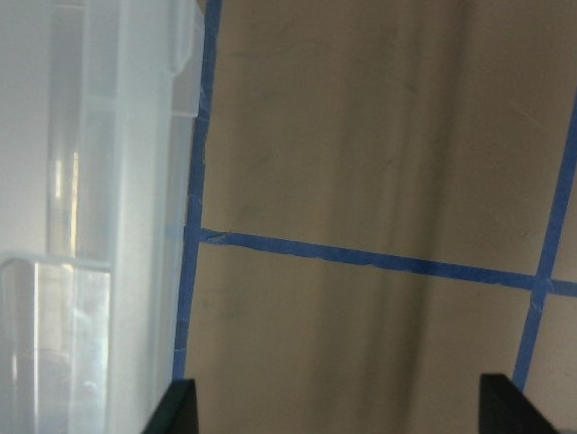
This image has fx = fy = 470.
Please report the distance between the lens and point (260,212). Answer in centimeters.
Close to 31.1 centimeters.
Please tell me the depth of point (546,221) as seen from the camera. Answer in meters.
Looks like 0.302 meters.
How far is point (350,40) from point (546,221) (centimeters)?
About 17.3 centimeters, straight-line.
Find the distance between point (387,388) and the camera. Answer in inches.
Roughly 12.8 inches.
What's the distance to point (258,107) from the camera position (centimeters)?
The depth is 30.1 centimeters.
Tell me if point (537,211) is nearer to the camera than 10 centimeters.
No
